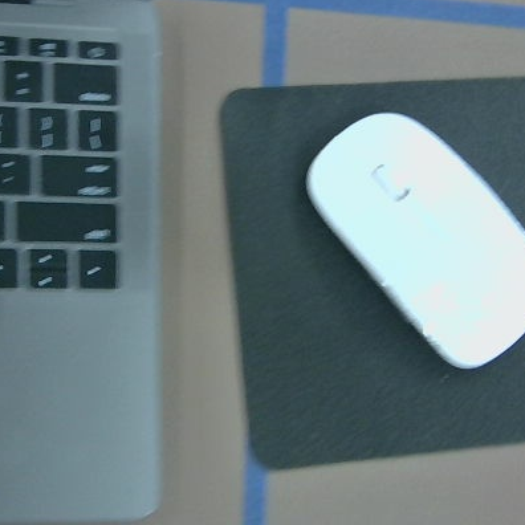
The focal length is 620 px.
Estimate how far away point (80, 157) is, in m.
0.25
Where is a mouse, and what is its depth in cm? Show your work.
Pixel: (431, 232)
Edge pixels: (344, 130), (520, 337)
Size in pixels = √((520 - 344)² + (337 - 130)²) = 272 px
Physical size ≈ 11.5 cm
Distance = focal length · physical size / size in pixels = 620 · 11.5 / 272 = 26.2 cm
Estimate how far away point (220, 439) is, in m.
0.26
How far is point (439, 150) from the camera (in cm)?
25.7
